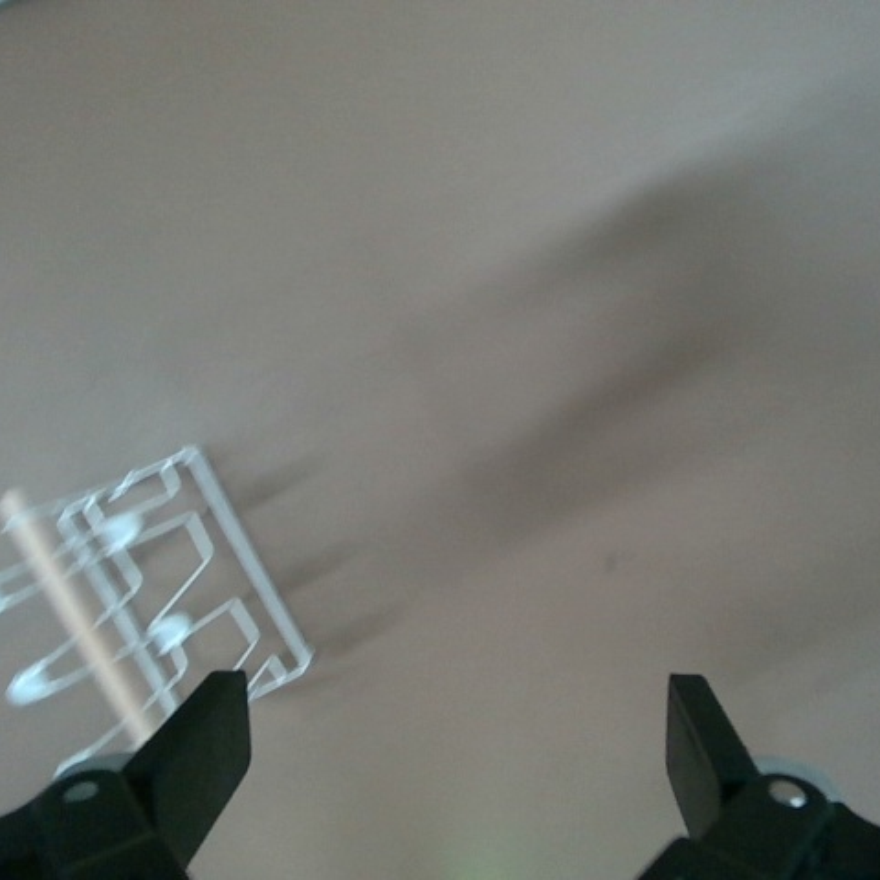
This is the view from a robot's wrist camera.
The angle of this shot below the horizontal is 86°.
